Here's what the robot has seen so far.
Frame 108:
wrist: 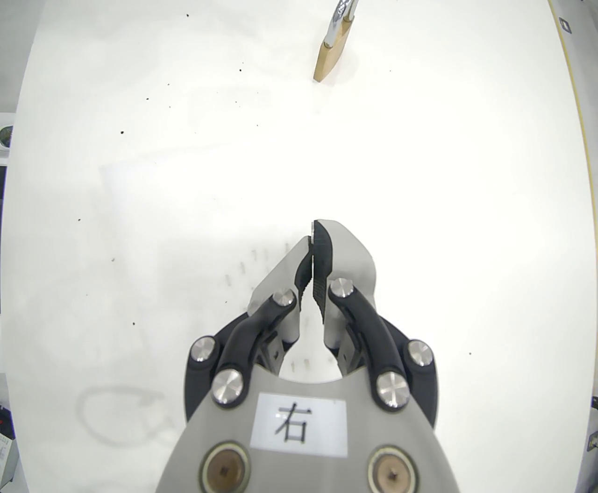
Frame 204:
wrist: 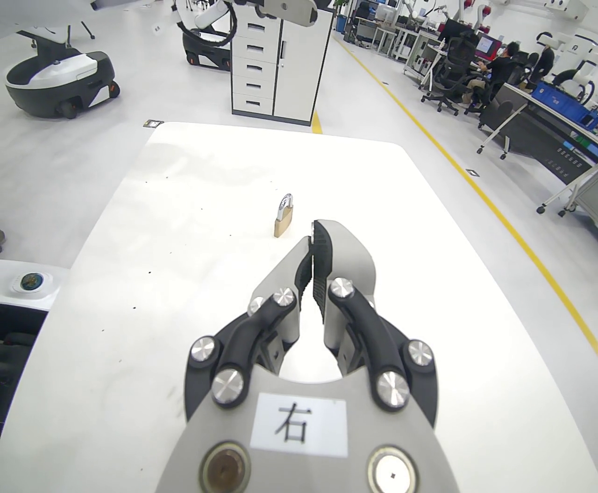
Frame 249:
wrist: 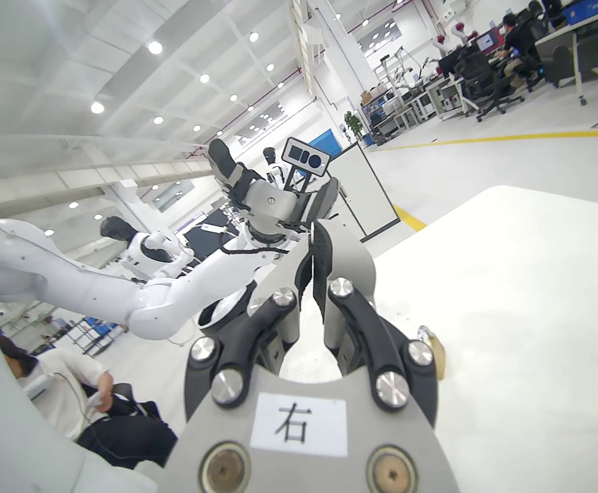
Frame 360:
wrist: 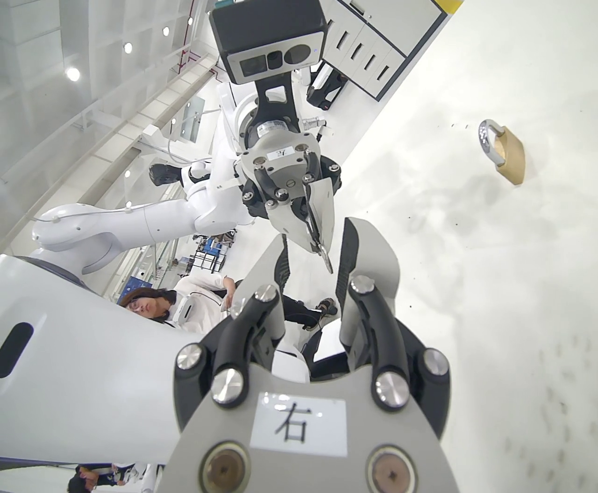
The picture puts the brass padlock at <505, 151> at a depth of 0.188 m.
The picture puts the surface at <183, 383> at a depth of 0.063 m.
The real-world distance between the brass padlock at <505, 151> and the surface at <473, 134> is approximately 0.083 m.
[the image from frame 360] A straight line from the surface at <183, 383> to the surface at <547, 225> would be 0.255 m long.
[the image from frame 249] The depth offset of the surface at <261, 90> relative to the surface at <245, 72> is 0.951 m.
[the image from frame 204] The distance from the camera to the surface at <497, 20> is 4.198 m.
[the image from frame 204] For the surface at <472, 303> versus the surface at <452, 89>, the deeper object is the surface at <452, 89>.
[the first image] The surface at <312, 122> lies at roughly 0.187 m from the camera.
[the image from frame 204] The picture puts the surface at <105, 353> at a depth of 0.198 m.
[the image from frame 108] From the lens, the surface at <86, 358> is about 0.145 m away.
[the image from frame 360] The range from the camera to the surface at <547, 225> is 0.168 m.
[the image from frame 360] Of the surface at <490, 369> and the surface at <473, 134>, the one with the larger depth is the surface at <473, 134>.
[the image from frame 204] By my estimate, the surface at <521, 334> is 0.288 m from the camera.
